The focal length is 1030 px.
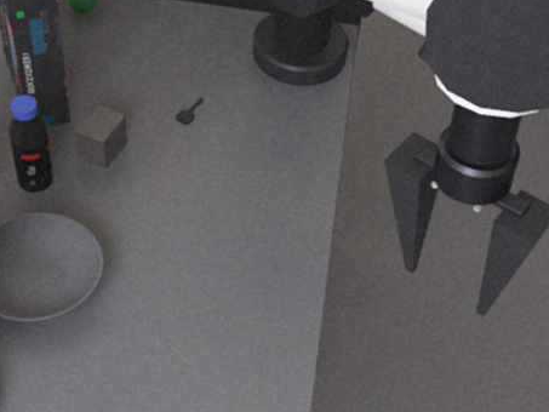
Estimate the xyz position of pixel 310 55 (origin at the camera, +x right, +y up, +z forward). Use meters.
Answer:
(0.051, 0.212, 1.446)

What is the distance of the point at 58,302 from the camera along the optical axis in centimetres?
118.3

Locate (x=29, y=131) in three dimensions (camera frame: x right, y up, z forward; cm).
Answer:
(-29.0, 8.8, 121.7)

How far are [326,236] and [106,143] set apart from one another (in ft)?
0.988

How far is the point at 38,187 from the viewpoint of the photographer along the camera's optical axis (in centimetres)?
128.7

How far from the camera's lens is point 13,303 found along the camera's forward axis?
117.8cm

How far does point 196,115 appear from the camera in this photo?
1.402 meters

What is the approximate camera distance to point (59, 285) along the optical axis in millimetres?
1199

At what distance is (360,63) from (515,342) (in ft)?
2.964

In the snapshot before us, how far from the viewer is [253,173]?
134.0 centimetres

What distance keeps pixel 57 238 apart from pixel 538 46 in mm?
790

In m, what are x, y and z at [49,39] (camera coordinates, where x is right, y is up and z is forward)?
(-0.277, 0.204, 1.258)

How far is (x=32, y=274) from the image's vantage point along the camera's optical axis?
1.206 meters

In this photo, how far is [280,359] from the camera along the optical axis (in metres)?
1.161

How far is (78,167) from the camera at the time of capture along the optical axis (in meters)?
1.325
